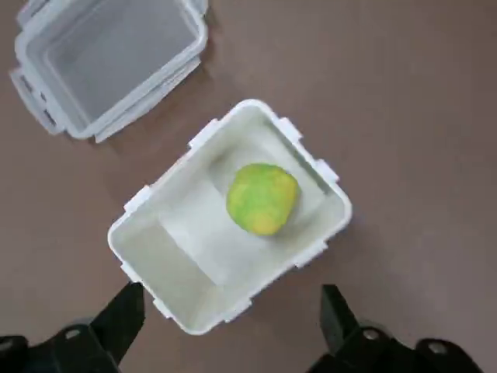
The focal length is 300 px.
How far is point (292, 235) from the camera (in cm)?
37.1
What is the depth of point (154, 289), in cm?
32.3
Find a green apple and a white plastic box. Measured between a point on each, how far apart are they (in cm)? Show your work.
Green apple: pixel (262, 198), depth: about 33.2 cm
White plastic box: pixel (184, 161), depth: about 29.2 cm
Offset across the image: about 8.6 cm
Depth offset = 33.2 - 29.2 = 4.0 cm
Distance = sqrt(offset across the image^2 + depth offset^2) = sqrt(8.6^2 + 4.0^2) = 9.5 cm
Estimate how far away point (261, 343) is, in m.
0.421
